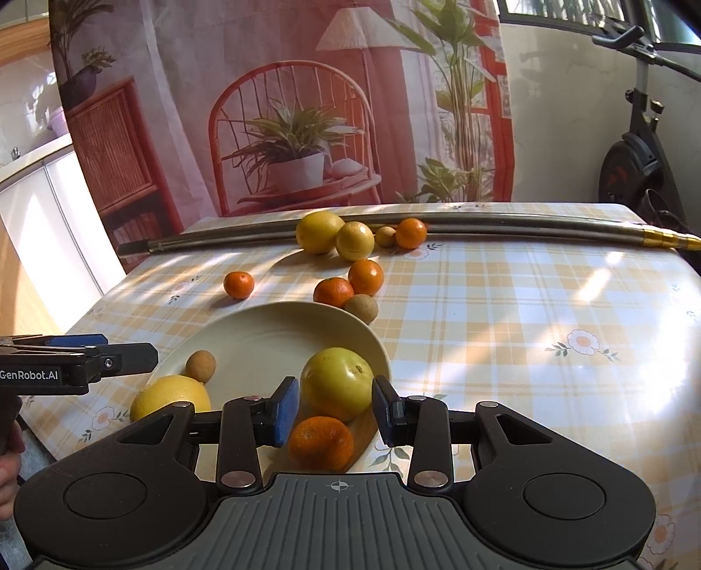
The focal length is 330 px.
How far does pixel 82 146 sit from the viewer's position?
52.1cm

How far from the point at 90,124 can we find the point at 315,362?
0.776 m

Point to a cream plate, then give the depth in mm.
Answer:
[263,333], 282 mm

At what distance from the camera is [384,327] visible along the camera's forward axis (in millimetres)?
276

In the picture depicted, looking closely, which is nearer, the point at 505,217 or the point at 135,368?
the point at 135,368

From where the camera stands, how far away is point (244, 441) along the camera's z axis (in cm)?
7.1

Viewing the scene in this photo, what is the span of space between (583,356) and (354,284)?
21.3 cm

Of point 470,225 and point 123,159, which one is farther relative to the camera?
point 123,159

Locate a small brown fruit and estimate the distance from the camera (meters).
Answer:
[200,366], 0.244 meters

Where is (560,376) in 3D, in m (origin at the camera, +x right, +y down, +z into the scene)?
(0.160, 0.050, 0.190)

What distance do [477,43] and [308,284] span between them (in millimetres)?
891

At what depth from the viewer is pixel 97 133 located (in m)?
0.521

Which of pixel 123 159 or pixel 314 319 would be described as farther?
pixel 123 159

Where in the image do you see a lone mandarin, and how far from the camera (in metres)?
(239, 285), 0.344 metres

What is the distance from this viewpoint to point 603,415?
0.504 ft

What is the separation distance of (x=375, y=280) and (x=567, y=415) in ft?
0.663

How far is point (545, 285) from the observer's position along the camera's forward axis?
273 millimetres

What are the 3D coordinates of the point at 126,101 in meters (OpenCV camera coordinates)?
(-0.468, -0.457, 0.510)

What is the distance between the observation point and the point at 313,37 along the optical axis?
55.9 centimetres

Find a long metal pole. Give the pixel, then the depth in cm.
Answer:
(526, 224), 34.1 cm

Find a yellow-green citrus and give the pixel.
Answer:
[338, 382]

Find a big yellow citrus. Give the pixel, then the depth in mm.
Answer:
(166,389), 190 mm

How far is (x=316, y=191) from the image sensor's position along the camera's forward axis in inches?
30.32
